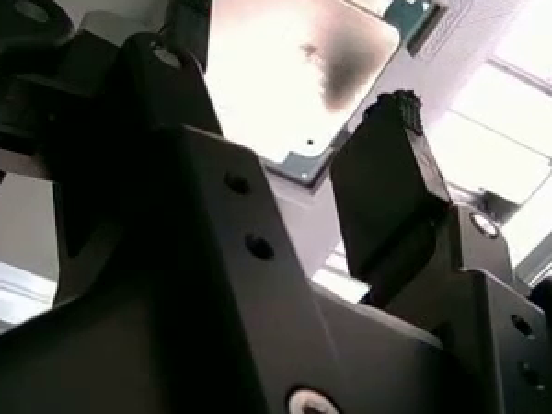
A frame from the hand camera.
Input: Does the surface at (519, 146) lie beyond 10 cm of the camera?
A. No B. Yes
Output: B
